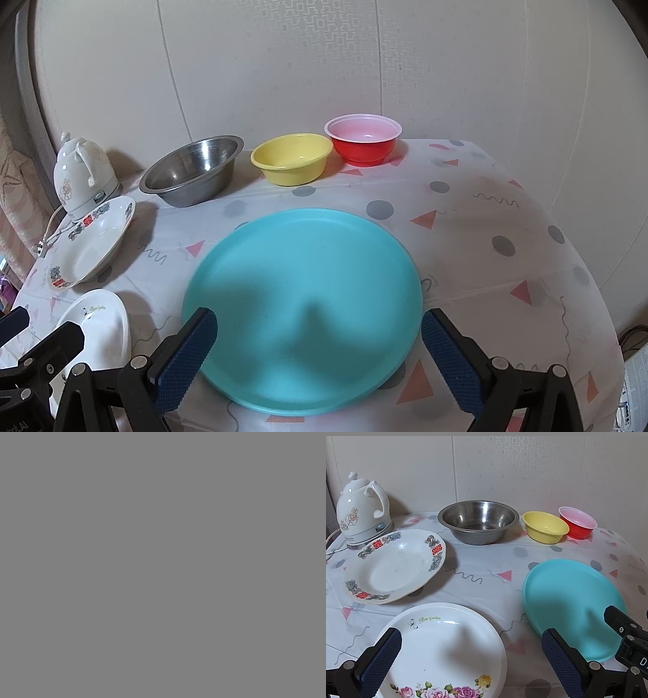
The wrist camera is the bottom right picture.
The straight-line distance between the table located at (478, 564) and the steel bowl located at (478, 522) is 15 centimeters.
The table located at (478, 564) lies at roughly 30 centimeters from the camera.
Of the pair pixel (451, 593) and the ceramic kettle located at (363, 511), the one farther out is the ceramic kettle located at (363, 511).
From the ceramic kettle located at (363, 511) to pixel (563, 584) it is 45 centimeters.
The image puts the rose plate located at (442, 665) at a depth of 16 centimeters.
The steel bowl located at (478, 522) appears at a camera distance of 41 centimeters.
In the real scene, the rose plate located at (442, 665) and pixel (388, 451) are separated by 53 centimeters, point to point.
